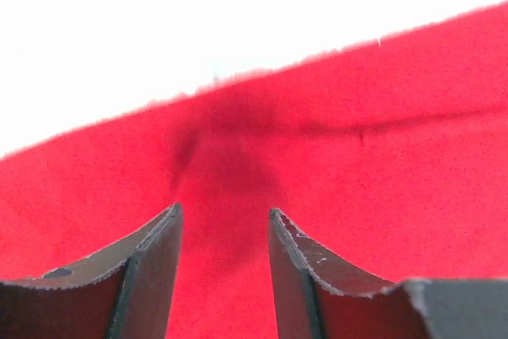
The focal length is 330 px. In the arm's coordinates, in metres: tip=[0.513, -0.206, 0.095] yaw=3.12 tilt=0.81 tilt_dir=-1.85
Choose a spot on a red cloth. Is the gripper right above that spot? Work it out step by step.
Red cloth: at (378, 144)
Going straight down, the gripper lands at: (202, 190)
Offset right in the picture ≈ 0.131 m
Offset up in the picture ≈ 0.031 m
Picture right, in the arm's axes = (cos(yaw), sin(yaw)) = (cos(3.12), sin(3.12)) = (-1.000, 0.022)
Picture up, in the arm's axes = (-sin(yaw), cos(yaw)) = (-0.022, -1.000)
Move = offset right * picture right + offset up * picture up = 0.131 * (-1.000, 0.022) + 0.031 * (-0.022, -1.000) = (-0.132, -0.028) m
Goal = tip + move = (0.513, -0.206) + (-0.132, -0.028) = (0.381, -0.234) m
Distance to move = sqrt((-0.132)^2 + (-0.028)^2) = 0.135 m
Lined up (within 0.02 m)? 0.135 >= 0.02, so no
